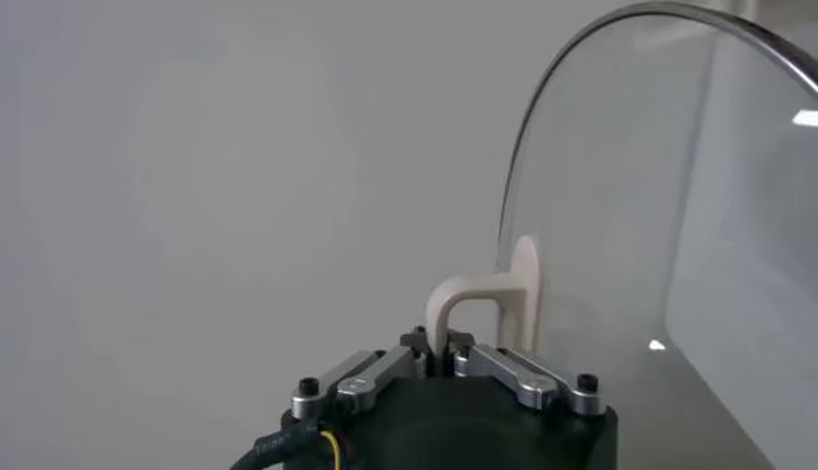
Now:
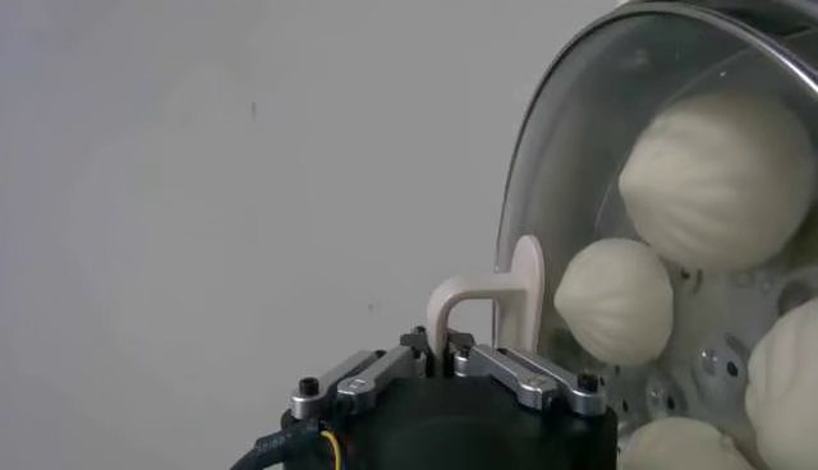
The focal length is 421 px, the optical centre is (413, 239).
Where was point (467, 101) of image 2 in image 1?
out of view
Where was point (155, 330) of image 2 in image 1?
[220, 18]
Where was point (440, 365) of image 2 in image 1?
moved
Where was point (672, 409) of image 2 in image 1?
out of view
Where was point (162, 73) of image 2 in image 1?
out of view
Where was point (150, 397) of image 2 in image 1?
[225, 93]
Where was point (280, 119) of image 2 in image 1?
out of view
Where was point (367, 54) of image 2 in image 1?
out of view
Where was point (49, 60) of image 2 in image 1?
out of view
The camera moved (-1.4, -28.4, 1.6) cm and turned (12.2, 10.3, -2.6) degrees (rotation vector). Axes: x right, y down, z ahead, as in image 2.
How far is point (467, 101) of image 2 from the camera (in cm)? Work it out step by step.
Same point in image 1: out of view, so can't triangulate
Depth by eye ≈ 48.0 cm
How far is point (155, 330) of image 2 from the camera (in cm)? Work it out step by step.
Same point in image 1: (220, 18)
Lens distortion: small
Without the rotation = (220, 18) rotated by (-12.2, -10.3, 2.6) degrees = (151, 97)
Disparity in y = 97 - 330 = -233 px
Pixels from centre = 97 - 239 = -142 px
Depth = (focal length * move down - pixels from centre * move ahead) / disparity = (421 * (-28.4) - (-142) * 1.6) / (-233) = (-11956.4 - (-227.2)) / (-233) = -11729.2 / (-233) = 50.3 cm
